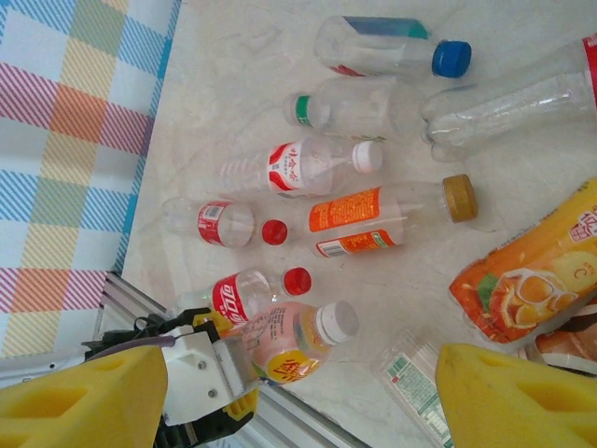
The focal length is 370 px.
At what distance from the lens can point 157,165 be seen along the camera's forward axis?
71.4cm

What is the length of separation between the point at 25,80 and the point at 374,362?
71.9 cm

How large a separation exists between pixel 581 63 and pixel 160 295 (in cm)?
63.4

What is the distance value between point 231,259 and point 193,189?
0.162 m

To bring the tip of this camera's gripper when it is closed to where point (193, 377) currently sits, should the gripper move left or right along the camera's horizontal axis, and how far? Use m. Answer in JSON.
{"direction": "left", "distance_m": 0.071}

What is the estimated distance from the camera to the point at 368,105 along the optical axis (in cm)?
35.0

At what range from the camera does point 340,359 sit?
39.8cm

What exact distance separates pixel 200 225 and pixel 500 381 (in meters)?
0.456

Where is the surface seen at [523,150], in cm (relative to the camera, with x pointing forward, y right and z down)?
(31.0, 19.6, -6.4)

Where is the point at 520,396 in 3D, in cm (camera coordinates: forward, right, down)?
(6.4, 4.0, 3.0)

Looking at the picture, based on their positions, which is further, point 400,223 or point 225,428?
point 400,223

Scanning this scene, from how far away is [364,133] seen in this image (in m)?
0.364

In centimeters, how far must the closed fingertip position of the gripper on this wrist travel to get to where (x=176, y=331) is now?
19.8

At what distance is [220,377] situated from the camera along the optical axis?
246 millimetres

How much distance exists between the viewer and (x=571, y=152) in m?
0.288

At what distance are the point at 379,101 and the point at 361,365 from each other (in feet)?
0.871

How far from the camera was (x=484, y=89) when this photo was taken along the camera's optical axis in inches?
11.52

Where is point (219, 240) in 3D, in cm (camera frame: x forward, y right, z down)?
(47.4, -9.6, 1.9)

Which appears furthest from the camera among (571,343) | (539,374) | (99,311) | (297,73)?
(99,311)

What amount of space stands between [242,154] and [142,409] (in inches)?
15.99

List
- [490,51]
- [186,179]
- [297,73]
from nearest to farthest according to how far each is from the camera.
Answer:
[490,51]
[297,73]
[186,179]

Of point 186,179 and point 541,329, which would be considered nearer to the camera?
point 541,329

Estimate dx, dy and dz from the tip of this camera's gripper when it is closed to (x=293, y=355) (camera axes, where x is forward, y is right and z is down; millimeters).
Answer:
(192, -2, 66)

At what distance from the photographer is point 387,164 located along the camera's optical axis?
392mm

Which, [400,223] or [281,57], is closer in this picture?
[400,223]

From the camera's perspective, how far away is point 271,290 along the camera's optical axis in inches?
18.44

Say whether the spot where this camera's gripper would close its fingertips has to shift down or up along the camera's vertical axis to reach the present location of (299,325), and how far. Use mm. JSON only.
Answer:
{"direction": "down", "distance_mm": 44}
